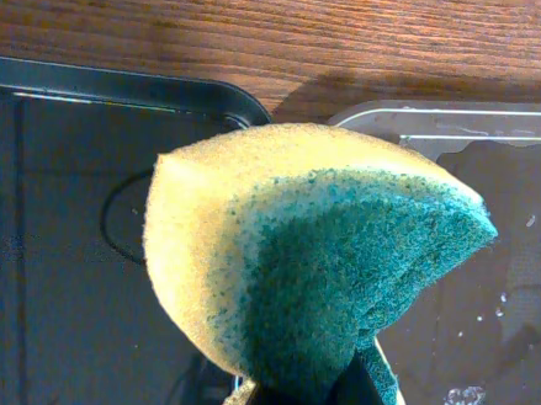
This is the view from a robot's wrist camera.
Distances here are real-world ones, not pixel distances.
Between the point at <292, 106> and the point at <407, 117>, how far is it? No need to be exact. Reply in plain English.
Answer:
Around 55 mm.
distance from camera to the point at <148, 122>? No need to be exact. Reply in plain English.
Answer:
The camera is 185 mm from the point at <148, 122>.
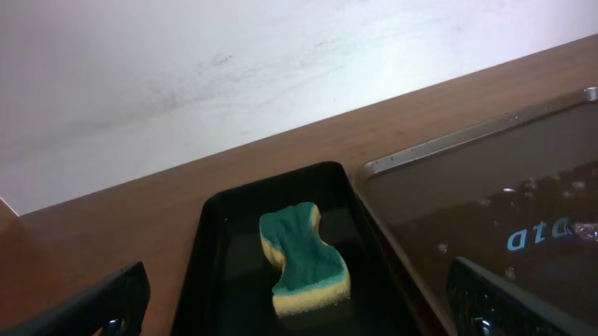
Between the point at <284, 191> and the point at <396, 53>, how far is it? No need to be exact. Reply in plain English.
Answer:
Around 380 mm.
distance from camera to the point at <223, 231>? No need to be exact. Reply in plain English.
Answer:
The camera is 394 mm from the point at <223, 231>.
